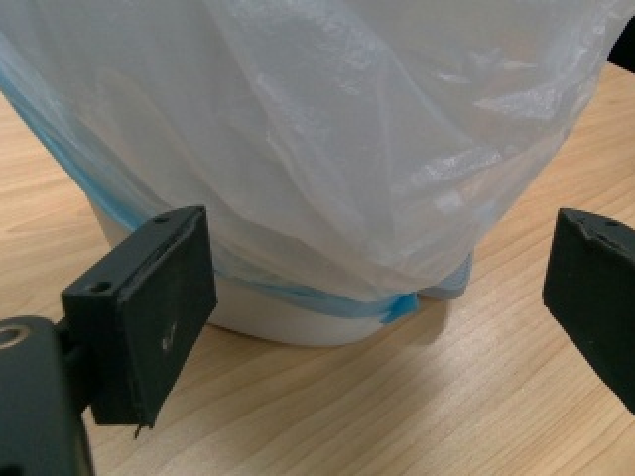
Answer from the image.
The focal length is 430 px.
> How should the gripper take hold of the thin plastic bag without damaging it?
Pinch it gently and avoid tearing it.
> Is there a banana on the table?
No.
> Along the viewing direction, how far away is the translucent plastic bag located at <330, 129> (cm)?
11.0 cm
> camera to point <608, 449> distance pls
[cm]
20.3 cm
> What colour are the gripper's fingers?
The gripper's fingers are black.
